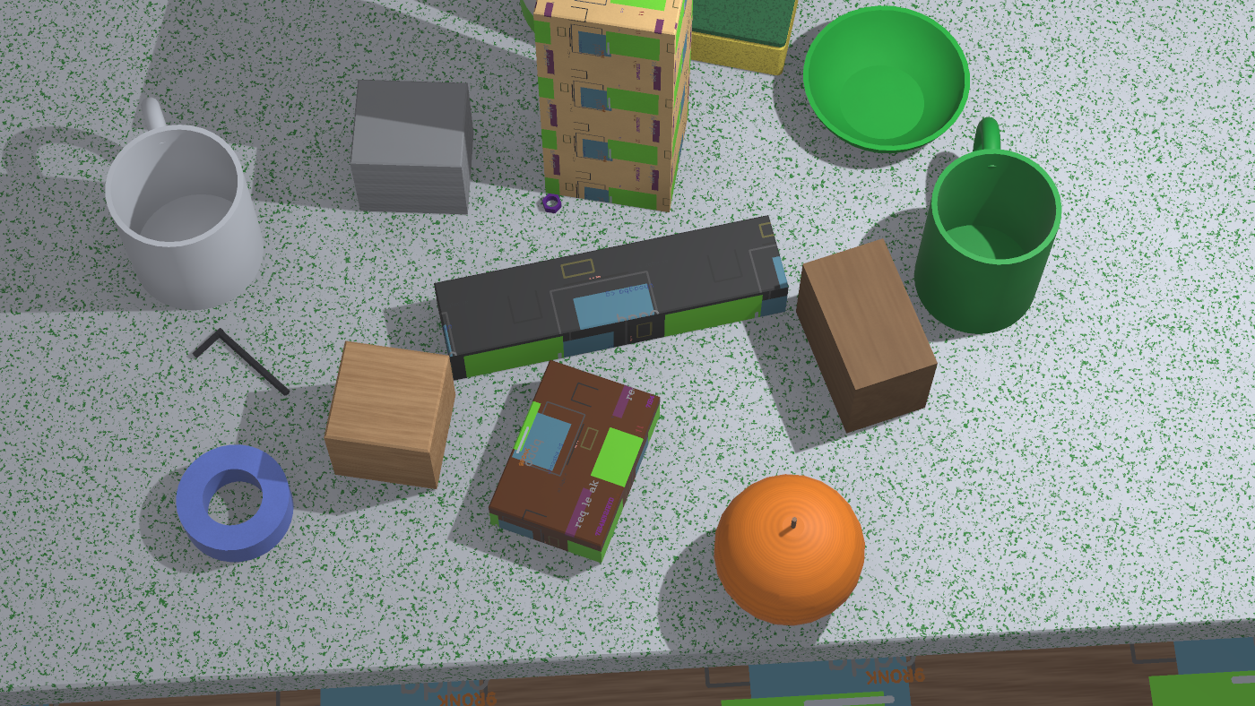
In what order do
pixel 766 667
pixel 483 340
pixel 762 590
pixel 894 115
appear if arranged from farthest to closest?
pixel 766 667, pixel 894 115, pixel 483 340, pixel 762 590

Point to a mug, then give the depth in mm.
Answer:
(988, 224), 1391 mm

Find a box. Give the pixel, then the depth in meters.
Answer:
[412, 146], 1.353 meters

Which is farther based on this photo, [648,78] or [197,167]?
[197,167]

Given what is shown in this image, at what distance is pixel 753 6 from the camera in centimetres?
141.2

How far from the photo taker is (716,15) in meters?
1.410

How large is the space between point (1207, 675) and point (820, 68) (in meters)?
0.782

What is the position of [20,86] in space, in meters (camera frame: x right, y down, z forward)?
(-0.353, -0.155, 1.436)

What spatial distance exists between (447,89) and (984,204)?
0.999 ft

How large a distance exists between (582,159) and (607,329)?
0.317 ft

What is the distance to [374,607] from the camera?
1308 millimetres

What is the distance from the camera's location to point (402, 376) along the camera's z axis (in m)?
1.300

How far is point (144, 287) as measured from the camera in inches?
54.30

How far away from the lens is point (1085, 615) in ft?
4.282

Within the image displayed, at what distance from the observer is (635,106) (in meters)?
1.297

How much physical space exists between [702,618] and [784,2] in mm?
362

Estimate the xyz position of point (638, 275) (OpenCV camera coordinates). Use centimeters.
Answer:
(0.6, -4.2, 134.8)

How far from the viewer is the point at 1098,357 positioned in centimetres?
136.5

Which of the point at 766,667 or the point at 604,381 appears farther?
the point at 766,667
